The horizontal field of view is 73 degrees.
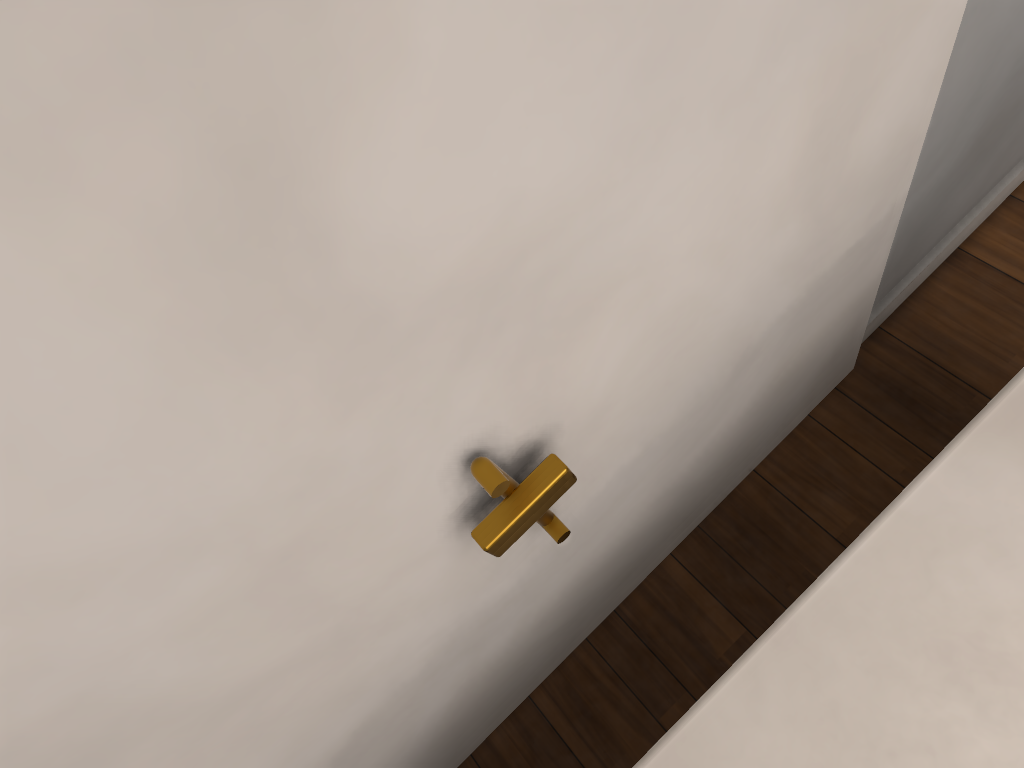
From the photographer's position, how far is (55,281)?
331 mm

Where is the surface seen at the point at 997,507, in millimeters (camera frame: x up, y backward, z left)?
(-166, -935, -651)

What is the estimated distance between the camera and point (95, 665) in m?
0.53

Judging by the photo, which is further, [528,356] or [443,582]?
[443,582]

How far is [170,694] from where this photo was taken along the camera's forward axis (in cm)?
63.0

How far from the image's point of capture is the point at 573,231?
1.908ft

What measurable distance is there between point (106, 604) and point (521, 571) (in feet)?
2.12

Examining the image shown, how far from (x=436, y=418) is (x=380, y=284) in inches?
7.22

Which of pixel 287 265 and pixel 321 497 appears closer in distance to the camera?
pixel 287 265

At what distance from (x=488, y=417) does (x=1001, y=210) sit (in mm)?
1799

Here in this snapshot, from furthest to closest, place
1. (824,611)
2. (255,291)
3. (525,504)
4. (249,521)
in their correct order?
(824,611) > (525,504) > (249,521) > (255,291)

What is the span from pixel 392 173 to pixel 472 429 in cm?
31.4

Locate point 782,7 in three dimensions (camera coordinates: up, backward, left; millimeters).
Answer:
(310, -573, -223)

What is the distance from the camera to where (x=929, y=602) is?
0.92 metres

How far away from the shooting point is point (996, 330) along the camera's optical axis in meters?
1.72

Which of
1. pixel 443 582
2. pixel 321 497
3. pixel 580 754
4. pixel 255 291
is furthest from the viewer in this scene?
pixel 580 754

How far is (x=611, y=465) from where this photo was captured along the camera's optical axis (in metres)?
1.02

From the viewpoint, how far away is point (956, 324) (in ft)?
5.75

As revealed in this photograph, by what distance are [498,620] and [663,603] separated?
72.0cm

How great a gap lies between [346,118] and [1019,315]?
189.3cm

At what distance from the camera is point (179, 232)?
1.169 feet

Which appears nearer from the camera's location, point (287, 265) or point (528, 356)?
point (287, 265)

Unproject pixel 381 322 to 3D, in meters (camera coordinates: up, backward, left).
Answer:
(0.044, -0.499, 0.093)
